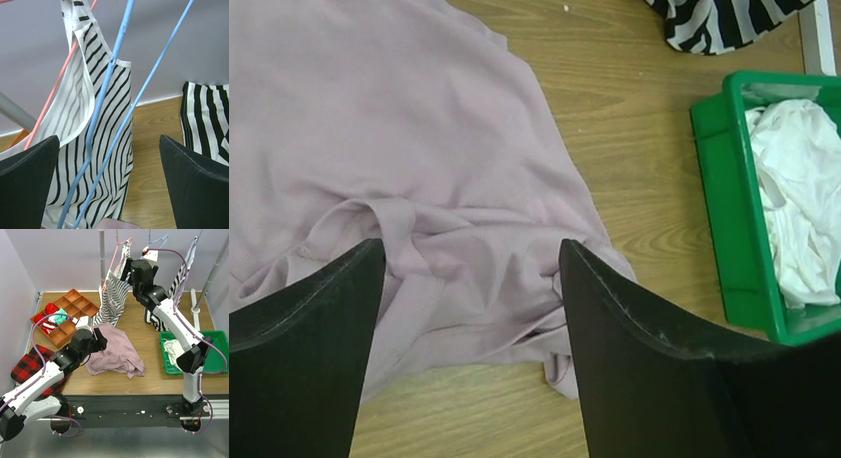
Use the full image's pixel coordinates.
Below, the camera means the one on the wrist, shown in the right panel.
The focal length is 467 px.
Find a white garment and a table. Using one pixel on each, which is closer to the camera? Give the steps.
White garment: at (802, 186), depth ≈ 49.1 cm
Table: at (632, 80), depth ≈ 44.1 cm
Compare the depths: 44.1 < 49.1
Answer: table
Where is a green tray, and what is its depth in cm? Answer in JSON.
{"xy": [714, 186], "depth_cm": 44.3}
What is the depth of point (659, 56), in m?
0.461
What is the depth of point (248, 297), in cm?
25.9
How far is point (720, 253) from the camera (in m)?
0.445
